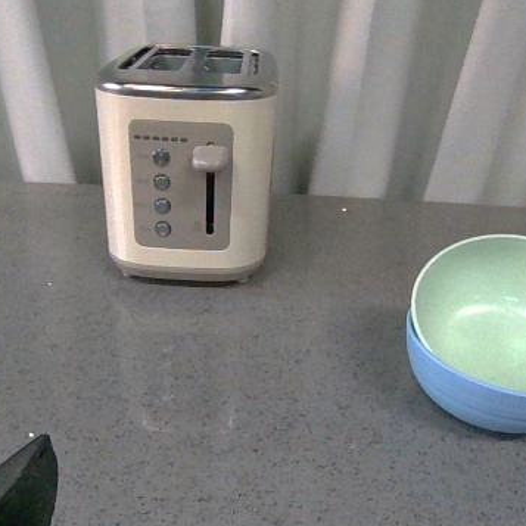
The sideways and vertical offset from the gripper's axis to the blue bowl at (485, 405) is 139 millimeters right and 145 millimeters down.
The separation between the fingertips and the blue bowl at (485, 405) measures 289 millimeters.
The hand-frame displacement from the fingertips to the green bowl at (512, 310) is 196 millimeters right, 136 millimeters down and 315 millimeters forward.
